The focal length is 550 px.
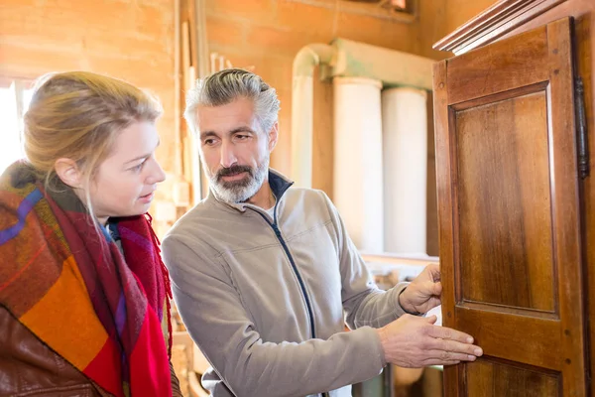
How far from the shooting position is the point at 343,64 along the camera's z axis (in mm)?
2922

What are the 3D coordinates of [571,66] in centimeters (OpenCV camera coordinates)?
(50, -24, 101)

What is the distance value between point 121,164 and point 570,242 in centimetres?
88

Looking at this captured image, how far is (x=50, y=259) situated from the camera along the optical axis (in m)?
1.02

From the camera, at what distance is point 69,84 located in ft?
3.56

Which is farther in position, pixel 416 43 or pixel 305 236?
pixel 416 43

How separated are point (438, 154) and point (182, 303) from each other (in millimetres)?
730

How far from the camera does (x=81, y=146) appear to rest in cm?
108

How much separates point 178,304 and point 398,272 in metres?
1.41

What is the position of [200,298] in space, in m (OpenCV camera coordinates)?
(-0.24, 0.24, 1.34)

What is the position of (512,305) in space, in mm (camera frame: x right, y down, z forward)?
(445, 221, 1139)

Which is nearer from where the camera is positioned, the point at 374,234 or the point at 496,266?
the point at 496,266

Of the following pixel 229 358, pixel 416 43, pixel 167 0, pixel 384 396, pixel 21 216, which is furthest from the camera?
pixel 416 43

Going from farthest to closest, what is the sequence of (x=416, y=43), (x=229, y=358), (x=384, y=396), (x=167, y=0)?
(x=416, y=43) > (x=167, y=0) > (x=384, y=396) > (x=229, y=358)

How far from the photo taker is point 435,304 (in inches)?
57.9

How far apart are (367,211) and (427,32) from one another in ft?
4.19

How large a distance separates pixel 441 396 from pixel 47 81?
1.87 m

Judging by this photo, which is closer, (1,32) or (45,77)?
(45,77)

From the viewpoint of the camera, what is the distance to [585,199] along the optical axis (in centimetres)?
101

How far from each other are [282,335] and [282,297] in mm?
95

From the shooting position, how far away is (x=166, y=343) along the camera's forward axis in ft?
4.28

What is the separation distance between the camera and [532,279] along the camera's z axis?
1103 mm

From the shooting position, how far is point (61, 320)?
1016 mm
